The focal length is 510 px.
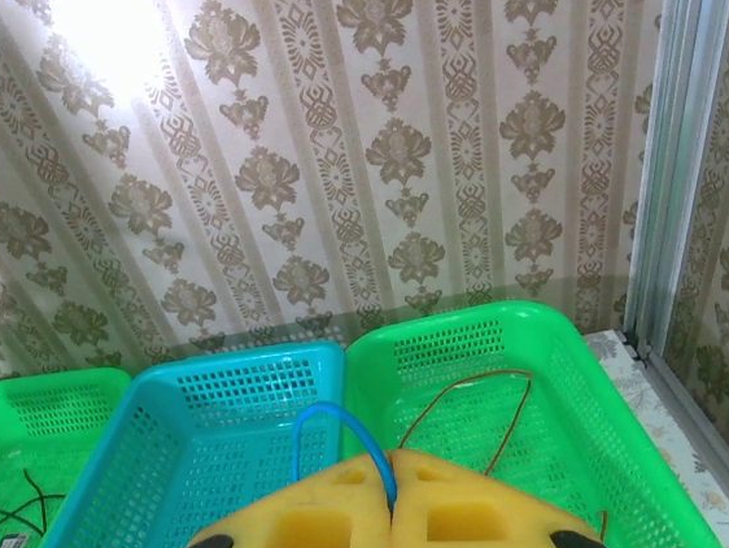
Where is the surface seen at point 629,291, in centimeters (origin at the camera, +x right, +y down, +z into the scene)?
(34.8, 2.3, 64.7)

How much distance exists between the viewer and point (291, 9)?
45.4 cm

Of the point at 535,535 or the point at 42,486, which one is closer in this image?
the point at 535,535

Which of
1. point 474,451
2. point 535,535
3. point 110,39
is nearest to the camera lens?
point 535,535

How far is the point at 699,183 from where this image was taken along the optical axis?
0.515m

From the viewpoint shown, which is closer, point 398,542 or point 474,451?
point 398,542

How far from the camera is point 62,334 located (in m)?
0.645

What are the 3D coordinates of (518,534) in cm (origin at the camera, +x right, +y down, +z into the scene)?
(1.9, 3.2, 6.1)

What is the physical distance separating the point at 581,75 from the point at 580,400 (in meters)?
0.328

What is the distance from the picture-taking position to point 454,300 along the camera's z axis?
0.645 m

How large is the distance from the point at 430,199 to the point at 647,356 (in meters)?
0.378

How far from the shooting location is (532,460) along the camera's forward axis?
52.7cm

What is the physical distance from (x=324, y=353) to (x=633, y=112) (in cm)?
42.3

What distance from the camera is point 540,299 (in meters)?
0.650

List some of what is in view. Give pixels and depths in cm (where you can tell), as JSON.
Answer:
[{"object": "red-brown cable", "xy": [514, 421]}, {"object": "blue basket", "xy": [160, 478], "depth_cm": 58.5}, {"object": "blue cable", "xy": [366, 438]}]

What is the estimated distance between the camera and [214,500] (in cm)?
56.9

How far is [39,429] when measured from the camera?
69.1cm

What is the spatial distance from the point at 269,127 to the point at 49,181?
23.6 centimetres
